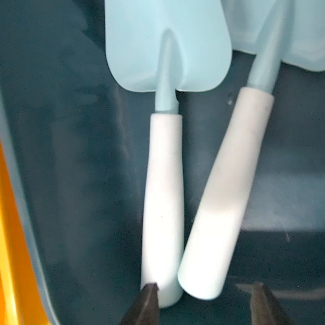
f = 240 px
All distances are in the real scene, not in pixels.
The spot at column 276, row 112 from the spot at column 175, row 216, distance? 7.4 centimetres
does the spot at column 175, row 216 exceed 30 centimetres in distance from the camera
Answer yes or no. no
How far does the camera sit from the spot at column 130, row 17? 12.8 centimetres
depth from camera for the spot at column 276, row 112 11.8 centimetres
